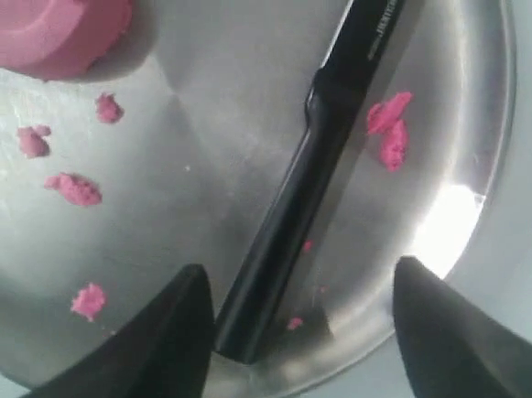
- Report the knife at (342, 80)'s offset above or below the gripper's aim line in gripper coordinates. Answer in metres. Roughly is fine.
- up: 0.05 m
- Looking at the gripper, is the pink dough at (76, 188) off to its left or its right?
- left
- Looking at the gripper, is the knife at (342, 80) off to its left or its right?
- right
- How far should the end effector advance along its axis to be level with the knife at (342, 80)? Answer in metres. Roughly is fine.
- 0.08 m
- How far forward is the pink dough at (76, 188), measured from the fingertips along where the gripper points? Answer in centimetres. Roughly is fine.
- 7 cm
